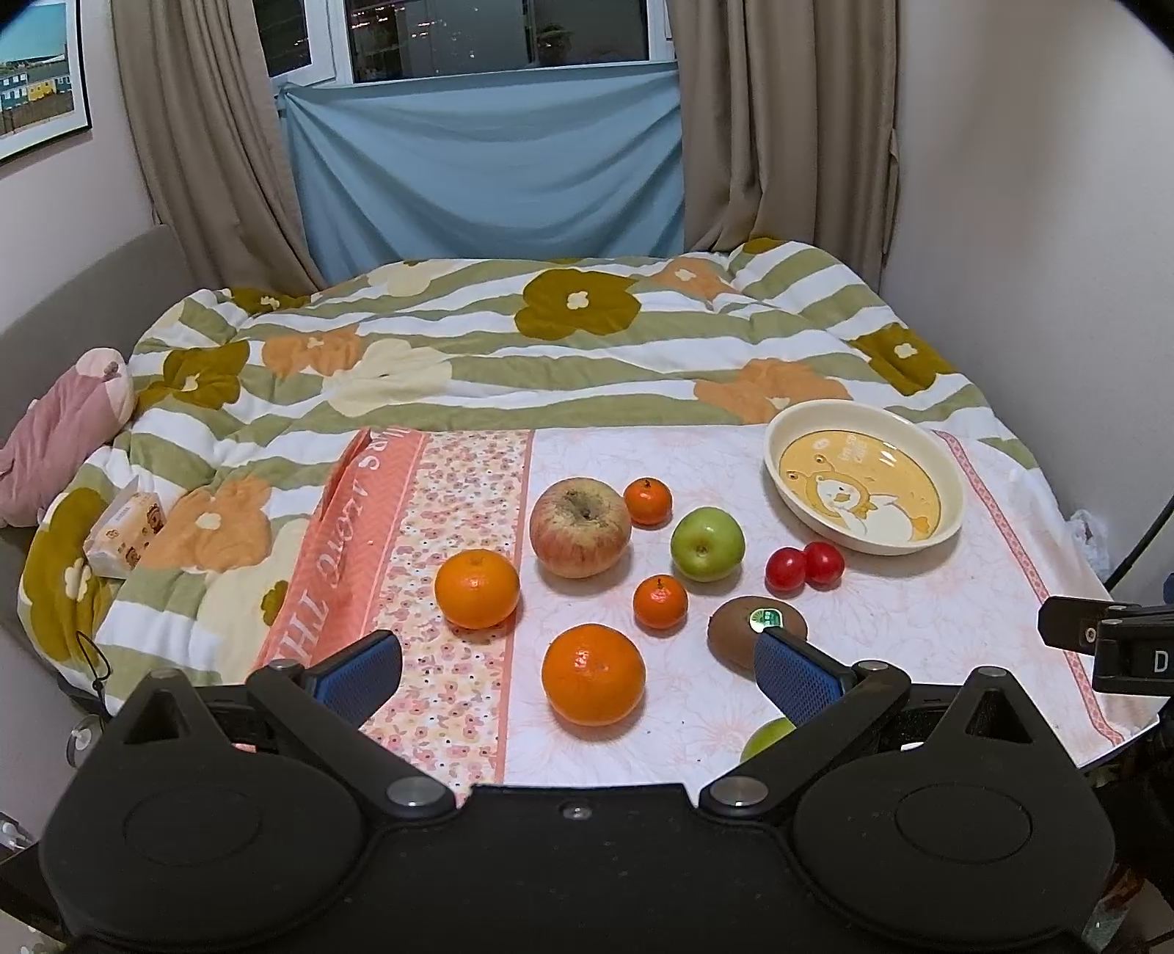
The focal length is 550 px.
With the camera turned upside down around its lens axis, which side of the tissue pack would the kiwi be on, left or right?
Left.
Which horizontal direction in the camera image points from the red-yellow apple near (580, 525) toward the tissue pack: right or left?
Left.
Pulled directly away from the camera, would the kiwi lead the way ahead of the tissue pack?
No.
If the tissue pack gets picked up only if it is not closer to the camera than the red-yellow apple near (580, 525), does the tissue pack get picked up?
Yes.
